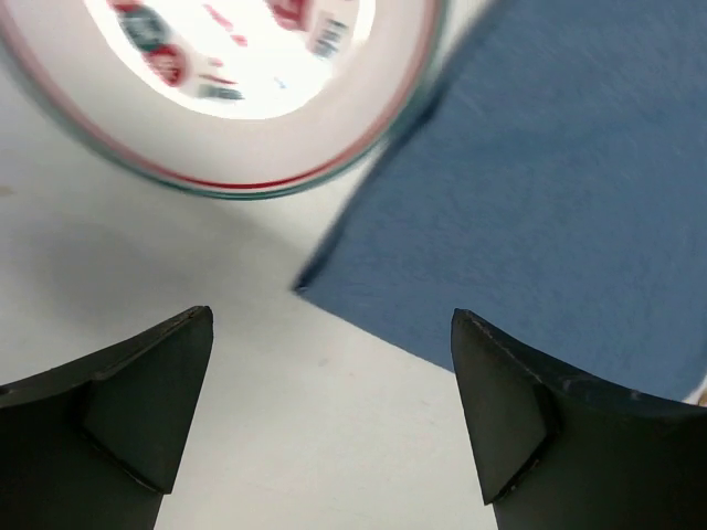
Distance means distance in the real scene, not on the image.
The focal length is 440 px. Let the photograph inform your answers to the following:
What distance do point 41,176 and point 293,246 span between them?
129 millimetres

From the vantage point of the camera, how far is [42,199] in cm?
20.5

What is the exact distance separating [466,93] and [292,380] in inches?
8.38

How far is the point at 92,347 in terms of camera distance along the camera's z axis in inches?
9.42

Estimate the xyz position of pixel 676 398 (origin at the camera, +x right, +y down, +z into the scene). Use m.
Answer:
(0.370, 0.144, 0.479)

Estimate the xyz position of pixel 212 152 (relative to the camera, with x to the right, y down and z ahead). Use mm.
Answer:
(-68, -60, 222)

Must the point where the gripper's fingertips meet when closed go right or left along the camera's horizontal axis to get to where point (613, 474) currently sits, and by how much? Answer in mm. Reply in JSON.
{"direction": "right", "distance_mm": 43}

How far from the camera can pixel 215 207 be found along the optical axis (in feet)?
0.766

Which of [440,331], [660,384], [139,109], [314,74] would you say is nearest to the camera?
[139,109]

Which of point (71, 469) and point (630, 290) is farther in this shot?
point (630, 290)

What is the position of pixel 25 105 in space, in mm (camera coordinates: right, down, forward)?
(-141, -72, 189)

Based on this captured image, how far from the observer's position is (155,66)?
200 mm

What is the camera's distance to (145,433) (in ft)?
0.333

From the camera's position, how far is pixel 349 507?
1.191ft

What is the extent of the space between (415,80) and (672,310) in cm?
35.5

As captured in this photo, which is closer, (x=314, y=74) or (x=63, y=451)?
(x=63, y=451)

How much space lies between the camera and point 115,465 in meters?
0.089

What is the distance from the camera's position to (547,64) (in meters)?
0.266

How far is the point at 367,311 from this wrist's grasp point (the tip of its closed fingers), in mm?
143

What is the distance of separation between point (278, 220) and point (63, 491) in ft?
0.613

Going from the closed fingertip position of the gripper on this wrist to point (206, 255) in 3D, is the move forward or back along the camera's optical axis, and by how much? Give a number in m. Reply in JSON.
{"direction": "forward", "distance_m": 0.092}

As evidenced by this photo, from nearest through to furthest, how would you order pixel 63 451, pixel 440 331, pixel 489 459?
pixel 63 451 < pixel 489 459 < pixel 440 331

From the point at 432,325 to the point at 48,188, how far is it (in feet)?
0.804

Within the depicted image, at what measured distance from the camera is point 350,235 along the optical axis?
0.265 meters

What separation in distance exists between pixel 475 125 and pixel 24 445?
0.264 metres

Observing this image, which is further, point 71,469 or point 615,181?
point 615,181

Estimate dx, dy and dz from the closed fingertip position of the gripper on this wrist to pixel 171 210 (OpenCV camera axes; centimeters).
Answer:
(-8.5, -4.8, 7.7)
